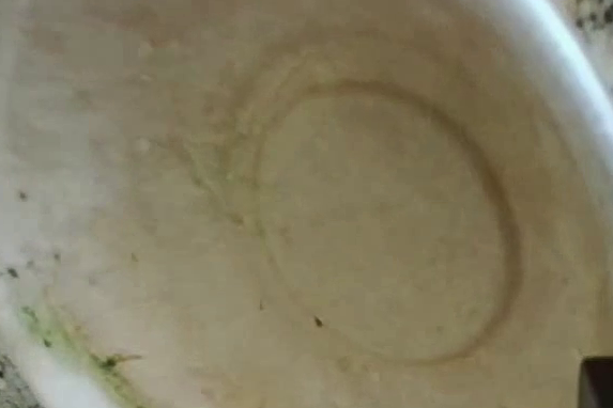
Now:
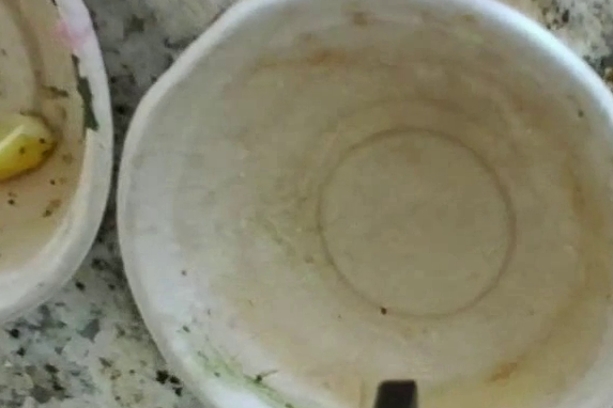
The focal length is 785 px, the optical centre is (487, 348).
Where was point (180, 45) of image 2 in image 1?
out of view
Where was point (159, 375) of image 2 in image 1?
hidden
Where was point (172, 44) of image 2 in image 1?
out of view
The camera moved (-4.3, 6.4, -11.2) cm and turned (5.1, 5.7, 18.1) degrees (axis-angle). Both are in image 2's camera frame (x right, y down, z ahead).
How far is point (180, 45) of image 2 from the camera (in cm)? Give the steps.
Same point in image 1: out of view, so can't triangulate
Depth ~ 32.8 cm
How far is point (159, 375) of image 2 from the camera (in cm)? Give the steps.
Same point in image 1: hidden, so can't triangulate
Depth ~ 40.6 cm
